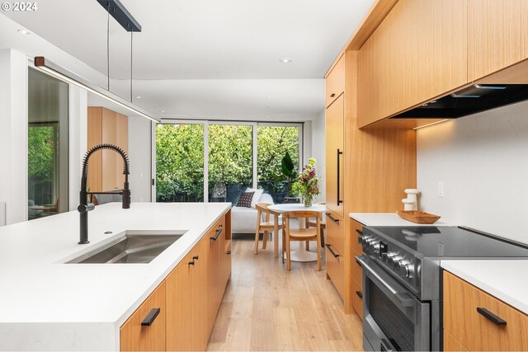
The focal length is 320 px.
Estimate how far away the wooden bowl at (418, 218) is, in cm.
217.6
